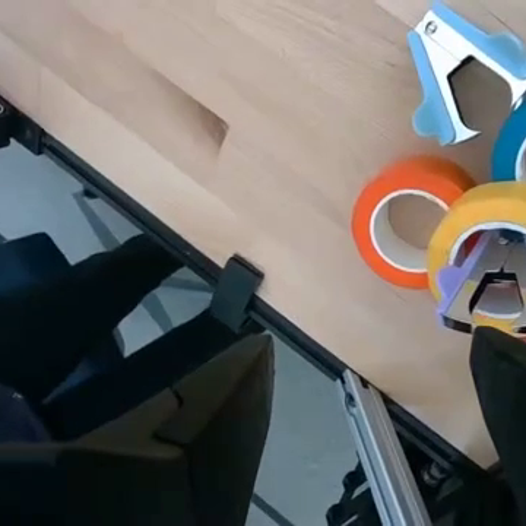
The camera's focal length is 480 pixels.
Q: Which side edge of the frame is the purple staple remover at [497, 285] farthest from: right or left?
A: Left.
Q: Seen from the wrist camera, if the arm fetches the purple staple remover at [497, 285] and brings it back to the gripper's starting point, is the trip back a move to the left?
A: Yes.
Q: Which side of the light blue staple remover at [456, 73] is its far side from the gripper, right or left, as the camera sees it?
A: Right.
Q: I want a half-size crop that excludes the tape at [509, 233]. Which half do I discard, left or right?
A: Right.
